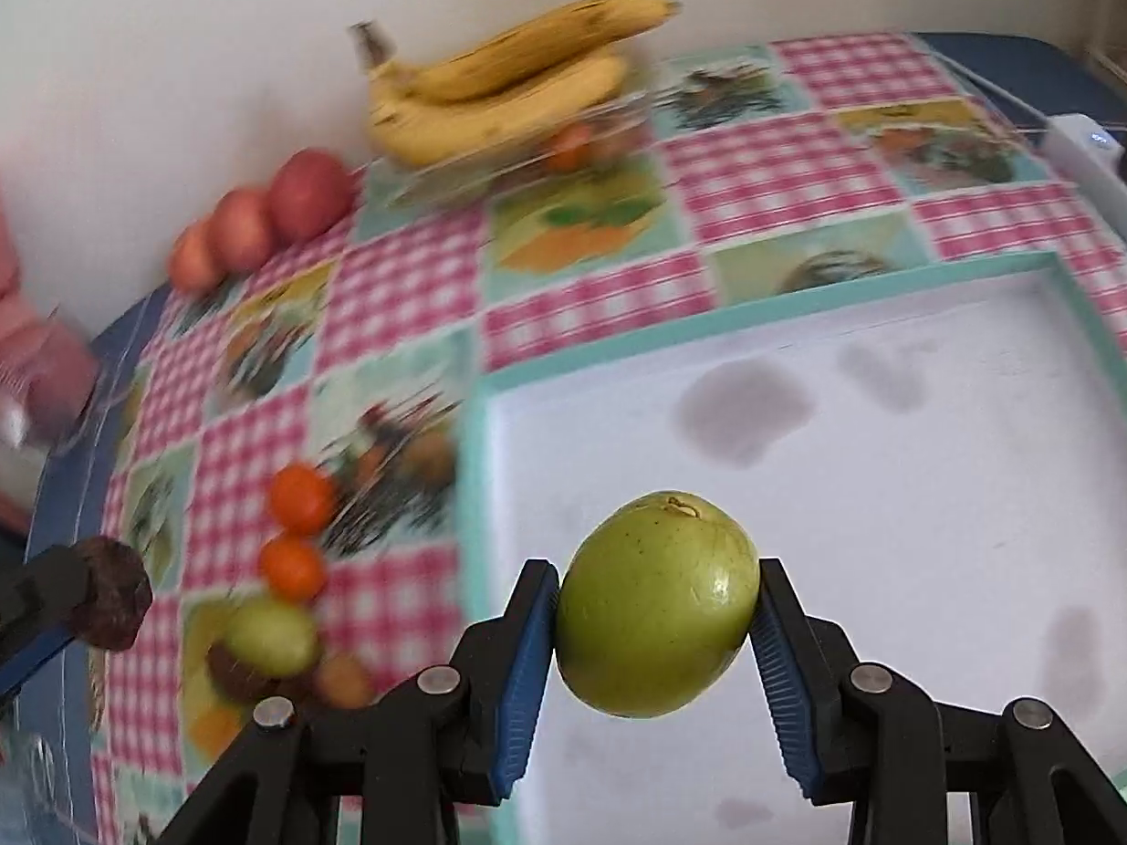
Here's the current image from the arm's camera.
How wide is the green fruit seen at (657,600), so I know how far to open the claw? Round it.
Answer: ~4 cm
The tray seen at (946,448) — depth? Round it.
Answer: ~21 cm
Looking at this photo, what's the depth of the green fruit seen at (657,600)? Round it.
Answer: ~10 cm
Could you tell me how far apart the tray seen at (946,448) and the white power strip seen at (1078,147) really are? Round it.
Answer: ~25 cm
